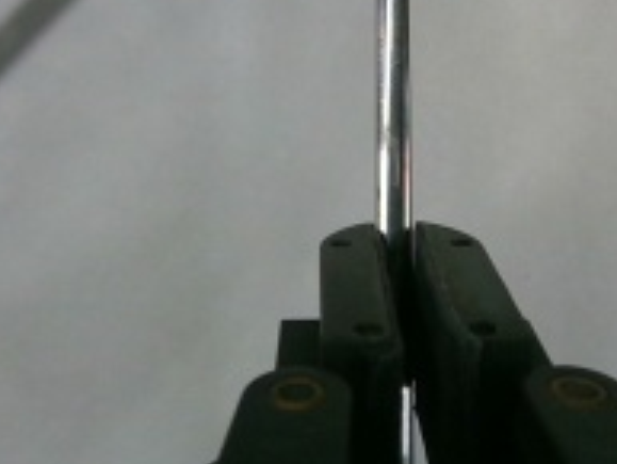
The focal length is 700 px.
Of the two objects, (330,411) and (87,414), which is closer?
(330,411)

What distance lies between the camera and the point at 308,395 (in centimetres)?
7.1

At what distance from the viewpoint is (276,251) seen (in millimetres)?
152

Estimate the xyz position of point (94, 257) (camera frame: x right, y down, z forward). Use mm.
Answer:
(-46, 6, 151)

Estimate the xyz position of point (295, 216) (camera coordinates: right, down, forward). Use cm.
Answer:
(-0.3, -0.3, 15.3)

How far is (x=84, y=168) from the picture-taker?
0.499ft

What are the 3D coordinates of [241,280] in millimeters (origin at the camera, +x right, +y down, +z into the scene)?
(-14, 10, 152)

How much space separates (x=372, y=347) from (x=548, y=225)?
0.300 ft

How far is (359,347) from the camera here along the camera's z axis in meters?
0.077

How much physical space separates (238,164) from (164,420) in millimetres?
57

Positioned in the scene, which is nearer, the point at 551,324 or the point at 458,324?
the point at 458,324

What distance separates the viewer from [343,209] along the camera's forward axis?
153mm

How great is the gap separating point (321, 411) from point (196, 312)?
3.43 inches

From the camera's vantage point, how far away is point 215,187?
0.153m

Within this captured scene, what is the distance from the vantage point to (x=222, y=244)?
0.152 meters

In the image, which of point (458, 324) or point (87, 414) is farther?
point (87, 414)

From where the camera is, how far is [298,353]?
8.8cm

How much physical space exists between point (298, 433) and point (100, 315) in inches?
3.80

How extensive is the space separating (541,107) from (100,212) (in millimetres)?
101

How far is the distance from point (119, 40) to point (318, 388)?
4.29 inches

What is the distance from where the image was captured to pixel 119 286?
0.151m
